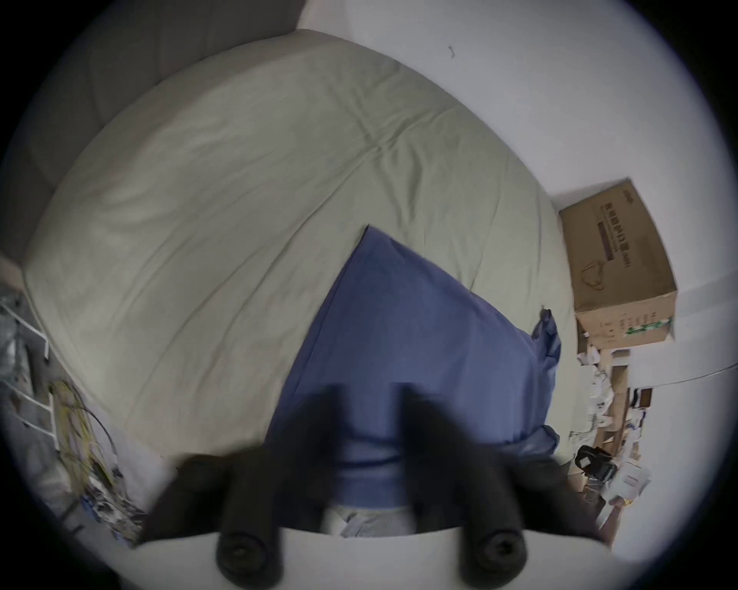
Is distance camera to point 198,229 smaller than 0.09 metres?
No
Relative to the camera, is point 426,352 nearer than point 338,380?
No
Estimate the extra distance from the camera to point 358,209 compared with point 262,371. I need it in m.
Approximately 0.083 metres.
Is point 398,256 more than 0.16 metres from where the picture was taken?
Yes
How far is point 338,380 away from point 358,209? I need it in m.
Close to 0.216 metres.
How far off is point 426,352 from point 262,371? I need it in m.
Around 0.196 metres, point to point.
Point 518,218 and point 198,229: distance? I need it in m.
Roughly 0.692 metres.
